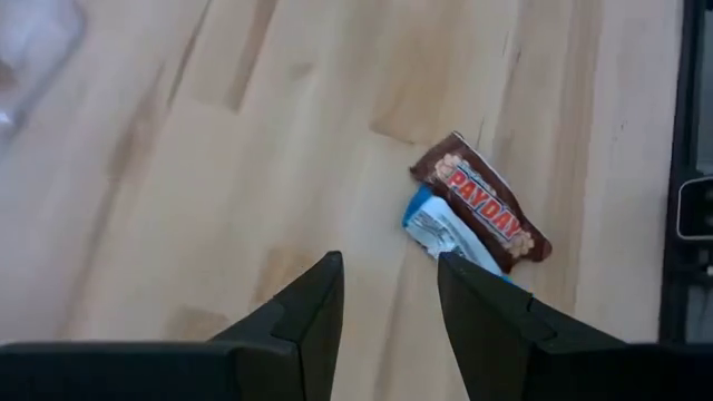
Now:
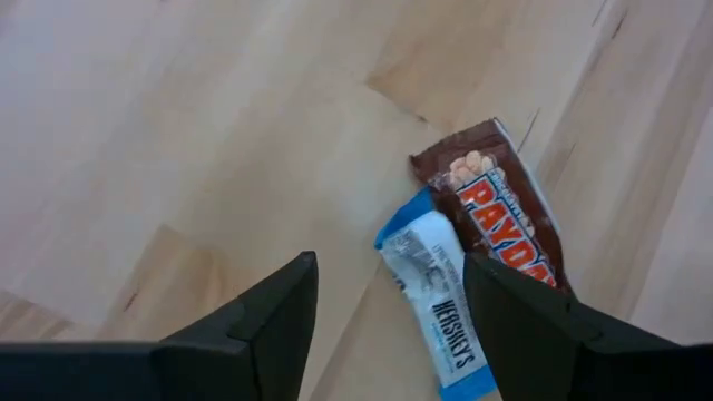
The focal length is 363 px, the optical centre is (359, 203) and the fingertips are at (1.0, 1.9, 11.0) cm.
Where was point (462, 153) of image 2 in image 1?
[440, 157]
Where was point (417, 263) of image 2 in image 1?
[431, 229]
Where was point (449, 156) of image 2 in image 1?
[433, 161]
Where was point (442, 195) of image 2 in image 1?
[435, 185]
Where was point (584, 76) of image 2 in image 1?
[506, 89]
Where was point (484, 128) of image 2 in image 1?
[449, 139]
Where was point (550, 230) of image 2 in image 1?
[505, 189]
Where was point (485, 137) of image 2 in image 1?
[451, 144]
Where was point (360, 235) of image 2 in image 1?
[391, 223]
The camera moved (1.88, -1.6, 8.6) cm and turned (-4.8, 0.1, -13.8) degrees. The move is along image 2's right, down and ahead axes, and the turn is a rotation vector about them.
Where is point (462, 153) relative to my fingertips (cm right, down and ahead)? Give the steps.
Match in image 1: (440, 157)
Lens distortion: small
With the camera's turn undone = (440, 157) rotated by (4.8, -0.1, 13.8) degrees = (453, 147)
Shift in x = 453 - 462 = -9 px, too small to triangulate
Depth by eye ≈ 14.8 cm
Right of the camera = (x - centre x) * depth / focal length = (462 - 359) * 14.8 / 363 = 4.2 cm
Down from the camera = (y - centre y) * depth / focal length = (153 - 203) * 14.8 / 363 = -2.0 cm
From the fingertips = (right, down, depth) - fingertips = (4.2, -2.0, 14.8) - (1.0, 1.9, 11.0) = (3.2, -3.9, 3.8) cm
Would the fingertips close on that exact spot? no
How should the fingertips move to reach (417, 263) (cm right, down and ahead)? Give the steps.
Match in image 1: (431, 229)
Lens distortion: small
With the camera's turn undone = (431, 229) rotated by (4.8, -0.1, 13.8) degrees = (425, 215)
Shift in y = 215 - 263 = -48 px
Pixels from centre = 215 - 203 = 12 px
Depth = (focal length * move down - pixels from centre * move ahead) / shift = (363 * (-1.6) - 12 * 8.6) / (-48) = (-580.8 - 103.2) / (-48) = -684 / (-48) = 14.2 cm
Right of the camera = (x - centre x) * depth / focal length = (417 - 359) * 14.2 / 363 = 2.3 cm
Down from the camera = (y - centre y) * depth / focal length = (263 - 203) * 14.2 / 363 = 2.3 cm
From the fingertips = (right, down, depth) - fingertips = (2.3, 2.3, 14.2) - (1.0, 1.9, 11.0) = (1.3, 0.4, 3.2) cm
Would the fingertips close on that exact spot? no
